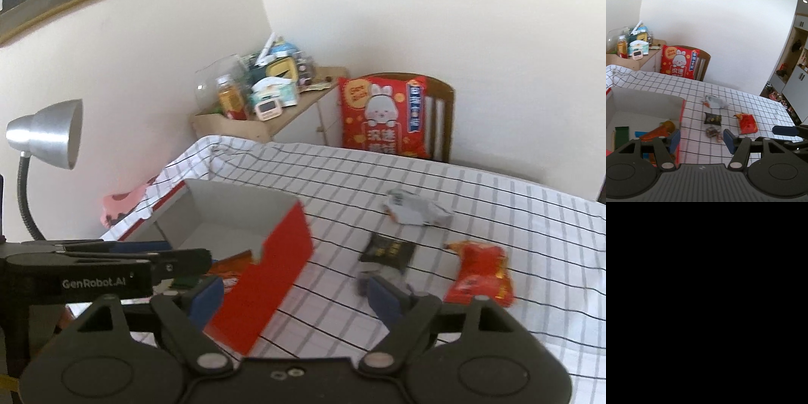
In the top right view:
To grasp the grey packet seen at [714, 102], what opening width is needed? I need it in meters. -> 0.053 m
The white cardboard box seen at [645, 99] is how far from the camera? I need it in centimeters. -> 35.9 cm
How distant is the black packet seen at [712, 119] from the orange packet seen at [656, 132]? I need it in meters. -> 0.215 m
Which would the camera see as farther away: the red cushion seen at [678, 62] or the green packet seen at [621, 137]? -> The red cushion
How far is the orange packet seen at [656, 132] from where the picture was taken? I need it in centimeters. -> 29.3 cm
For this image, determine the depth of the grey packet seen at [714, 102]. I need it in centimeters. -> 52.0 cm
